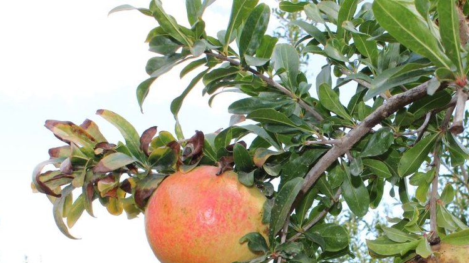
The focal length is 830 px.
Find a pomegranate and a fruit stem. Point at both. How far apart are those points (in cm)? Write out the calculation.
Pomegranate: pixel (202, 227), depth ≈ 59.9 cm
Fruit stem: pixel (434, 198), depth ≈ 62.0 cm
Gap in the image plane ≈ 17.1 cm
Depth gap = 62.0 − 59.9 = 2.1 cm
Total distance = √(gap in the image plane² + depth gap²) = √(17.1² + 2.1²) = 17.2 cm
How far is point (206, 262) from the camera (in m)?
0.607
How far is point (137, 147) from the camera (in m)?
0.632
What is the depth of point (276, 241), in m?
0.631
